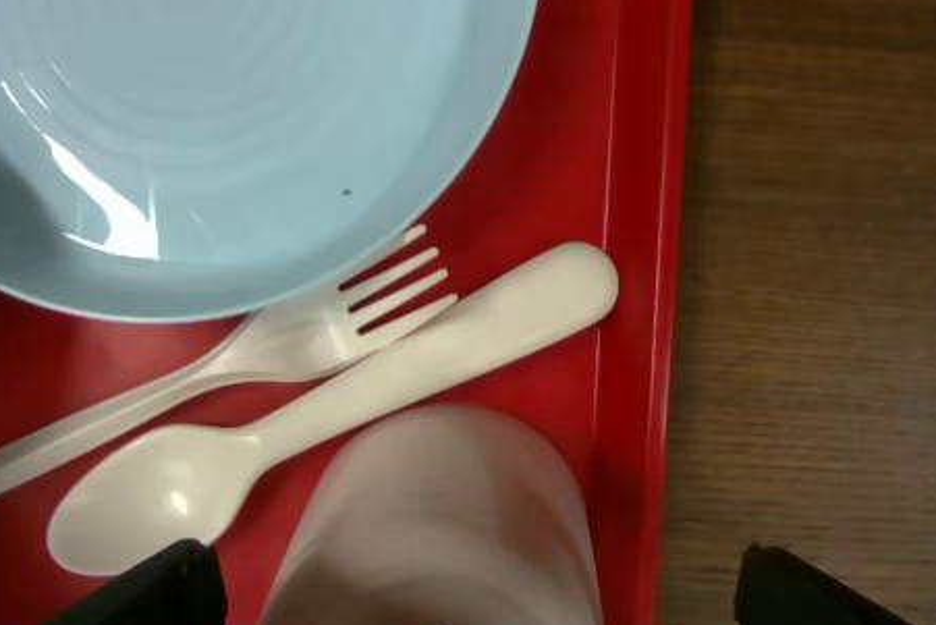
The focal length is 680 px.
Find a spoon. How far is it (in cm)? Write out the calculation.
Pixel: (160, 495)
Edges: (48, 547), (617, 289)
Apparent size = √((617 - 48)² + (547 - 289)²) = 625 px
True size ≈ 15.9 cm
Distance from the camera = focal length · true size / apparent size = 680 · 15.9 / 625 = 17.3 cm
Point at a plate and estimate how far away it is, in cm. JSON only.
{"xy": [156, 131], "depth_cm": 18.1}
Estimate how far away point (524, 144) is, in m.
0.18
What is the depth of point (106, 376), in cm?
18.2
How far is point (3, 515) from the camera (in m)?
0.18
